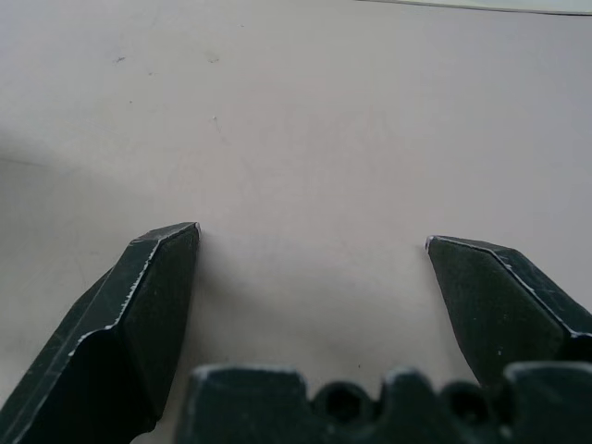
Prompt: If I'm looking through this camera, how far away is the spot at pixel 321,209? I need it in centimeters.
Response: around 11.4 cm

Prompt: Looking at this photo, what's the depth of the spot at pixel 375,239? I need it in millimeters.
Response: around 109 mm

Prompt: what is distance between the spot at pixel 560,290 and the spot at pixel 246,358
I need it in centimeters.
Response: around 6.5 cm

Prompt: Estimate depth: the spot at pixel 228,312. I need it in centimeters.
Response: around 9.3 cm

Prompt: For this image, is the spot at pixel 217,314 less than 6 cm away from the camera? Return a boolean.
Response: false

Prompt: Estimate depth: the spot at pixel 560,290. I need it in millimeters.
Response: around 64 mm

